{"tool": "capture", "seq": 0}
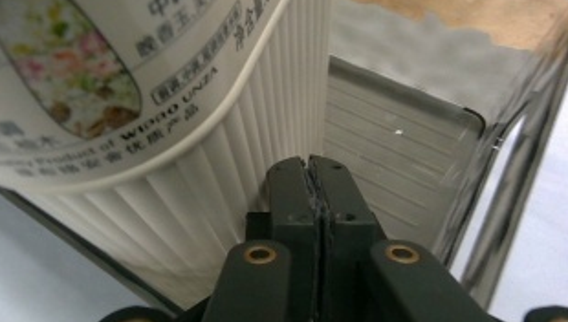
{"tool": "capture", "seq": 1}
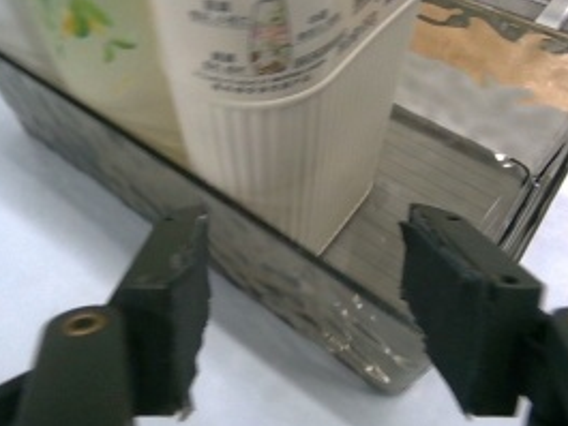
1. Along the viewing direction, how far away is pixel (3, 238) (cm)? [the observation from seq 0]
17.6 cm
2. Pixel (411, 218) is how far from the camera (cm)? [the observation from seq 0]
17.5 cm
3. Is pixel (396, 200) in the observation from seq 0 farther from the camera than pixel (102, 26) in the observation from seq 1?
yes
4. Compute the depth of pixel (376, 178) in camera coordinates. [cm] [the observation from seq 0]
18.4 cm
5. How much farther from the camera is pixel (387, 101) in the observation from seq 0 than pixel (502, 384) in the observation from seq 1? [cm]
12.9 cm
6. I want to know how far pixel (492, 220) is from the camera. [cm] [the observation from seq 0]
10.3 cm
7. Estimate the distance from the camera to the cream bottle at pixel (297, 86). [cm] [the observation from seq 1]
12.0 cm
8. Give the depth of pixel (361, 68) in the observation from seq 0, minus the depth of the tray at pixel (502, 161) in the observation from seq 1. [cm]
-4.3 cm
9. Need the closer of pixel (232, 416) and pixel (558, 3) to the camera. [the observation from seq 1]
pixel (232, 416)
